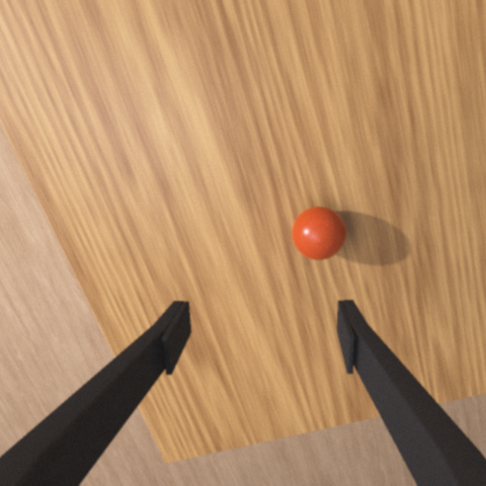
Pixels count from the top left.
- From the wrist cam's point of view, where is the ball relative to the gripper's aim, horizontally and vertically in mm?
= right by 32; up by 6
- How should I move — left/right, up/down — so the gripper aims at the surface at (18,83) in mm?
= left by 181; up by 106
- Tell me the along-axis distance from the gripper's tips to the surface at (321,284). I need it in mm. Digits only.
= 150
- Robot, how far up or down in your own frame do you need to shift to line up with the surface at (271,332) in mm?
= down by 94
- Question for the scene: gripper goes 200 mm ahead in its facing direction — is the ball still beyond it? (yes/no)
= No
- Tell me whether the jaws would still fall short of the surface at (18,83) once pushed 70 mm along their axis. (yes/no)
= Yes
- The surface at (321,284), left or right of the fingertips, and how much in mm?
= right by 38
